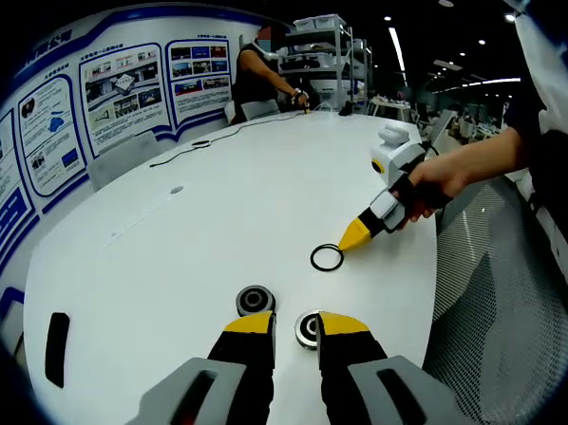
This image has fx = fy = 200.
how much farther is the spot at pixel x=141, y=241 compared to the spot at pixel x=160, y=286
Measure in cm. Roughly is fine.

9 cm.

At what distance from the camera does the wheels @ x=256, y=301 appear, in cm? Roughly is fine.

20 cm.

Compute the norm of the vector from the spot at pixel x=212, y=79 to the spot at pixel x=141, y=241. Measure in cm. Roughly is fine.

252 cm.

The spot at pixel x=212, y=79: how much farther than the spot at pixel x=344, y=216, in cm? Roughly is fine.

169 cm.

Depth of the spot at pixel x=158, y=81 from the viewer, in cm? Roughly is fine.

149 cm.

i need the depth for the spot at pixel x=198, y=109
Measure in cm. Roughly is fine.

210 cm.

